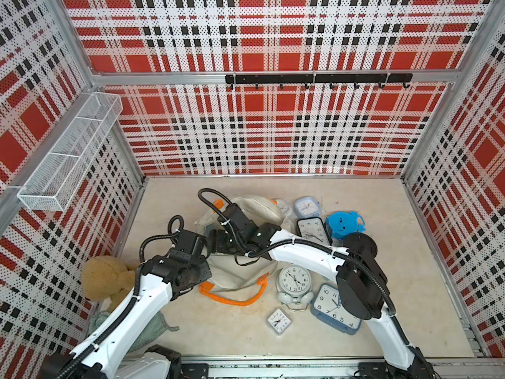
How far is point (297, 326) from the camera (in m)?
0.84
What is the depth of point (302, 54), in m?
0.87
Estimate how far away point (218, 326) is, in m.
0.84
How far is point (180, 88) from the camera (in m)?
0.96
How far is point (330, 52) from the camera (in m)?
0.87
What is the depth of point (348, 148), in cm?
118.9
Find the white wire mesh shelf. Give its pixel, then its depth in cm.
(54, 186), 69.4 cm
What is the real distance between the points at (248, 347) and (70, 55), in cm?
100.2
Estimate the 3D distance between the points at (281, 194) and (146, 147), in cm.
58.6
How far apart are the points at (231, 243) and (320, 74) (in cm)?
60.7
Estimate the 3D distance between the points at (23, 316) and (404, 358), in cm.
88.1
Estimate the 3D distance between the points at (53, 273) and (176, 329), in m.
0.37
